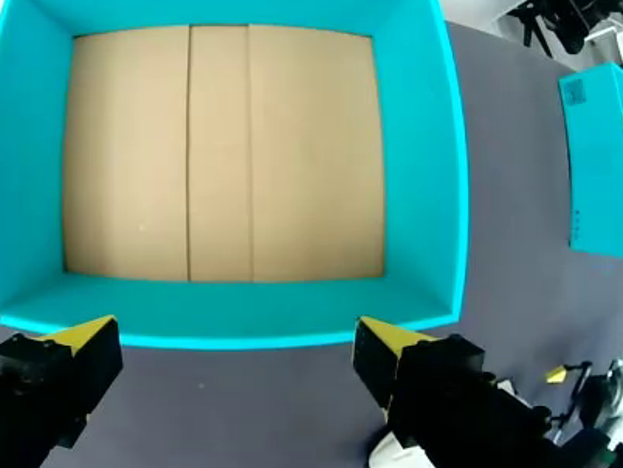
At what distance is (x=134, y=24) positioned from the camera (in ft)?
0.855

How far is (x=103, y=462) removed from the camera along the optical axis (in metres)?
0.324

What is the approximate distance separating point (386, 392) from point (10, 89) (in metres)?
0.323

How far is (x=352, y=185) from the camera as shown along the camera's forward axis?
34.8 cm

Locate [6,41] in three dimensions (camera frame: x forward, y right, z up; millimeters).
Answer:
(142, -239, 155)

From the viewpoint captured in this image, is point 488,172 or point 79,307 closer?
point 79,307

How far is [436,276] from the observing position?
266 millimetres

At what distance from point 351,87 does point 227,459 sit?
1.618 feet

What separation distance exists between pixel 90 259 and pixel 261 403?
0.261 m

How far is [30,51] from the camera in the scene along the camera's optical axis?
0.592ft

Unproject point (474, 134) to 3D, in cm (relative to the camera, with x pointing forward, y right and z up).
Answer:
(38.9, 22.6, 12.3)

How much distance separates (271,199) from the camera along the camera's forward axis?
32.9cm

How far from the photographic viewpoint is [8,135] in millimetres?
173

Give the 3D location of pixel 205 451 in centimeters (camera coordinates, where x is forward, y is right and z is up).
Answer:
(35.4, -12.1, -29.7)

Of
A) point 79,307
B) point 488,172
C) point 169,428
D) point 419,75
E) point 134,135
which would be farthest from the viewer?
point 488,172

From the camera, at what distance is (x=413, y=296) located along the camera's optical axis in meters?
0.286

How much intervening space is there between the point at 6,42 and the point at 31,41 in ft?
0.139

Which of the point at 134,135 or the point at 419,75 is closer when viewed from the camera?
the point at 419,75

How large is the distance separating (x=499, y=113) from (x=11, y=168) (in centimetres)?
58.2

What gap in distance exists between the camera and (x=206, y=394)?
34.4cm

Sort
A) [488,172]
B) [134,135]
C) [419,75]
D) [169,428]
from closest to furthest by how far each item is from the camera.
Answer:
1. [419,75]
2. [134,135]
3. [169,428]
4. [488,172]

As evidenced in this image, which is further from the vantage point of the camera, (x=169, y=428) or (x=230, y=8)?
(x=169, y=428)

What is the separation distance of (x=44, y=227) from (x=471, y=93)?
539 mm
